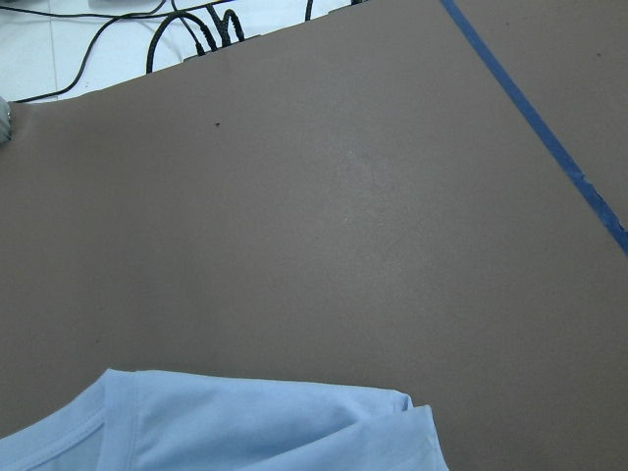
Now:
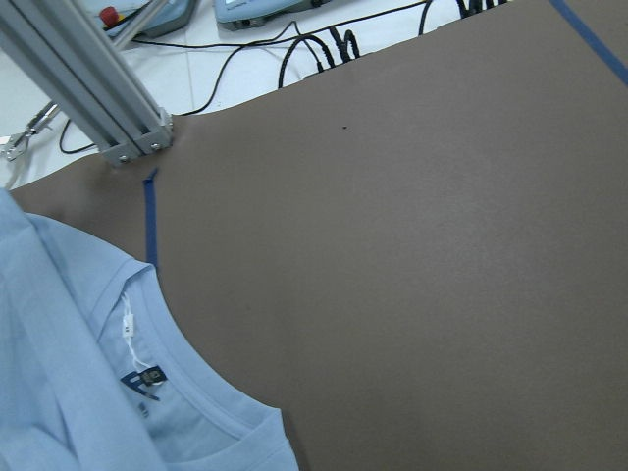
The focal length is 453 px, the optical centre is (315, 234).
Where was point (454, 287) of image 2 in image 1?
[329, 309]
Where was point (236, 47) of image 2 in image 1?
[109, 19]
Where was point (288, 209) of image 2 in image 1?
[150, 220]
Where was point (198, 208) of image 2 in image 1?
[42, 218]
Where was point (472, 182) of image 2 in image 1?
[351, 190]
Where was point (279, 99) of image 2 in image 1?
[144, 87]
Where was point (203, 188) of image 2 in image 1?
[49, 194]
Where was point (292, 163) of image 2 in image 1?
[157, 164]
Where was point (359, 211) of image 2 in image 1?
[231, 222]
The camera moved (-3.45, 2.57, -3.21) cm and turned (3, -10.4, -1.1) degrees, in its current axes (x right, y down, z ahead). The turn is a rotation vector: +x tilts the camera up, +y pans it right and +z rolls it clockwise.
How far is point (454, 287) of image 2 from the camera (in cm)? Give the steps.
Same point in image 1: (329, 309)
Lens distortion: small
Without the rotation = (329, 309) rotated by (-3, 10.4, 1.1) degrees = (412, 337)
Parallax in y = 337 - 287 = 50 px
Pixels from centre = 337 - 234 = 103 px
Depth = (focal length · move down - pixels from centre · move ahead) / parallax = (453 · 2.57 - 103 · (-3.21)) / 50 = (1164.21 - (-330.63)) / 50 = 1494.84 / 50 = 29.9 cm
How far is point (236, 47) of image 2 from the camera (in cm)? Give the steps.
Same point in image 1: (109, 19)
Lens distortion: small
Without the rotation = (109, 19) rotated by (-3, 10.4, 1.1) degrees = (208, 56)
Parallax in x = 208 - 236 = -28 px
Pixels from centre = 208 - 315 = -107 px
Depth = (focal length · move right - pixels from centre · move ahead) / parallax = (453 · (-3.45) - (-107) · (-3.21)) / (-28) = (-1562.85 - 343.47) / (-28) = -1906.32 / (-28) = 68.1 cm
